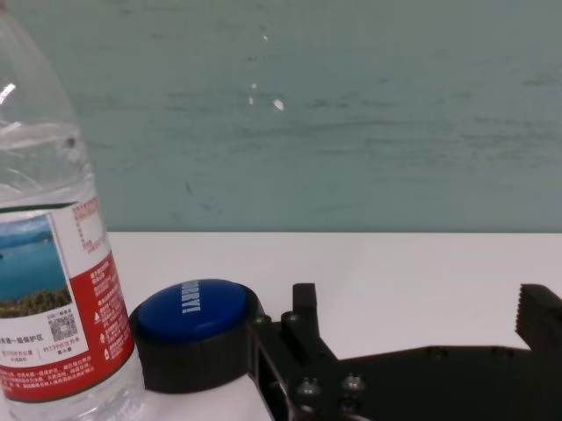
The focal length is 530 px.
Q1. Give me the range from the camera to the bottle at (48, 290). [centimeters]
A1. About 22.5 cm from the camera.

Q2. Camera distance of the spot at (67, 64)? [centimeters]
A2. It's roughly 53.1 cm from the lens.

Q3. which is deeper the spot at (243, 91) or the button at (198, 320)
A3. The farther one is the spot at (243, 91).

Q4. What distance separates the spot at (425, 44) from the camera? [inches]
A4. The spot at (425, 44) sits about 17.2 in away.

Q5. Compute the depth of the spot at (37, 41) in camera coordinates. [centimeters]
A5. Maybe 53.1 cm.

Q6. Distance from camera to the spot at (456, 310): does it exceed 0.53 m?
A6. No.

